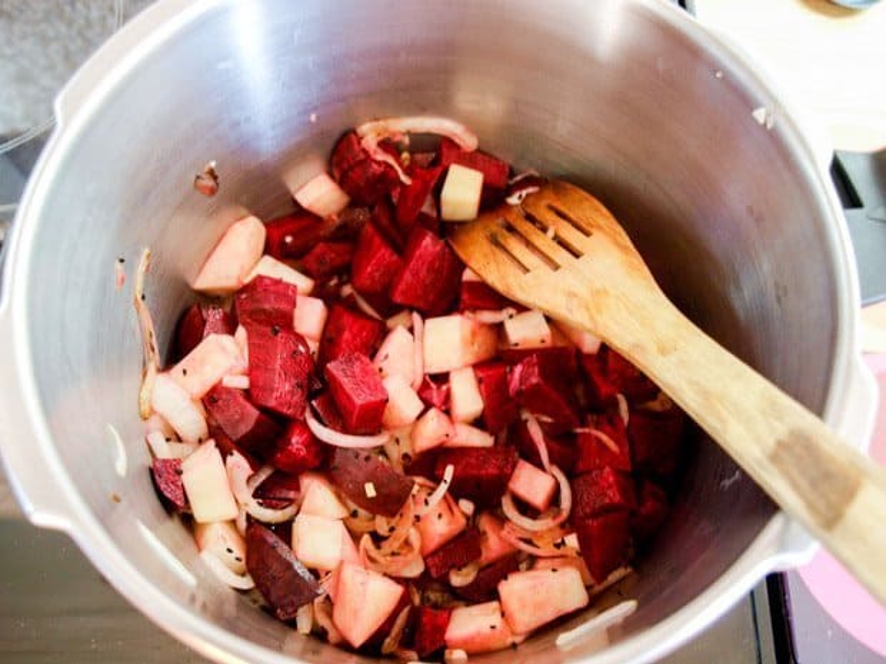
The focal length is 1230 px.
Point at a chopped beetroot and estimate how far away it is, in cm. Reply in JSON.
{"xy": [277, 573], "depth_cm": 42.4}
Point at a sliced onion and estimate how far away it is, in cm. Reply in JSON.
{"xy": [146, 337], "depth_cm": 44.5}
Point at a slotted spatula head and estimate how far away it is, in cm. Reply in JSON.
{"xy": [558, 257], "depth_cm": 45.8}
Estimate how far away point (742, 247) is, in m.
0.434
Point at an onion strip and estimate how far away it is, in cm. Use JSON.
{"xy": [342, 437], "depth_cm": 45.3}
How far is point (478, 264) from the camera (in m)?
0.477
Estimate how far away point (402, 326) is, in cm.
48.9
